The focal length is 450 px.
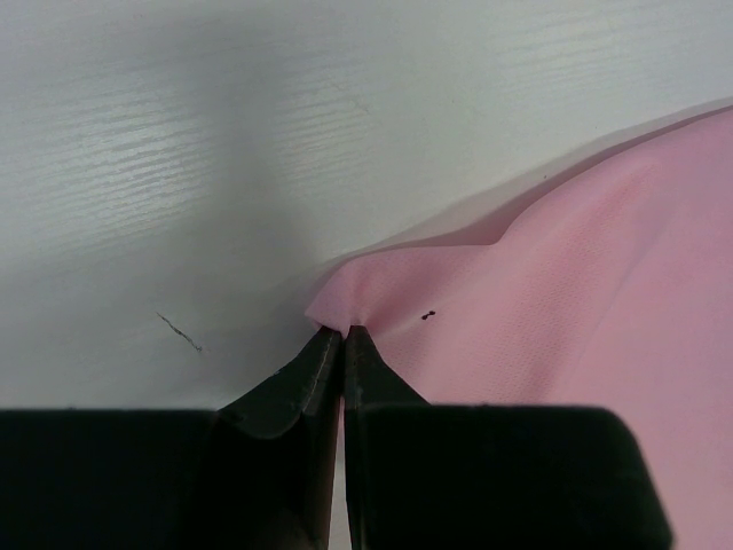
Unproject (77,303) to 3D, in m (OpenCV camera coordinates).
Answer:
(-0.081, 0.006, 0.127)

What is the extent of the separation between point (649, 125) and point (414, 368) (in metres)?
0.119

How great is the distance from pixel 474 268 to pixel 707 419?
0.525 feet

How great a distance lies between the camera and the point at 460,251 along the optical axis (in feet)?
0.482

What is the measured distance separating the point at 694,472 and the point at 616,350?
0.329 ft

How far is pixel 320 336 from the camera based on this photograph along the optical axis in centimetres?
12.9

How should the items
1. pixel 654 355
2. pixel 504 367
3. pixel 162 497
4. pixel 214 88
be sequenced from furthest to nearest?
1. pixel 654 355
2. pixel 504 367
3. pixel 214 88
4. pixel 162 497

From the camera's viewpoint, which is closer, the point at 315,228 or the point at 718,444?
the point at 315,228

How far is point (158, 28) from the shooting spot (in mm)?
112

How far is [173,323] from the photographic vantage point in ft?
0.444

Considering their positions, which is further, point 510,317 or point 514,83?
point 510,317

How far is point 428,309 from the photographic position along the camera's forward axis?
15.1cm

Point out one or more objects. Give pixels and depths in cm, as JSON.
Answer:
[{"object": "pink cloth", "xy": [573, 298], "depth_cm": 16.5}]

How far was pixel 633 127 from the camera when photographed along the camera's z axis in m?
0.154

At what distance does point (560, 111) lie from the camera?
0.146 meters

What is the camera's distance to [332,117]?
0.129 meters

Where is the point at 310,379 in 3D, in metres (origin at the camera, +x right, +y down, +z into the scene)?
(-0.011, 0.021, 0.095)
